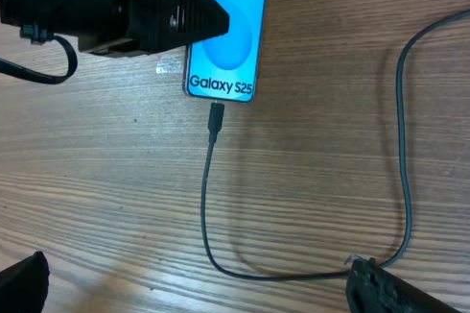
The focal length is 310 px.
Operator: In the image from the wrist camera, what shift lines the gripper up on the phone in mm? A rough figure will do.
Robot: right by 20 mm and up by 40 mm
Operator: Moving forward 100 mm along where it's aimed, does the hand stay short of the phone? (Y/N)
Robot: Y
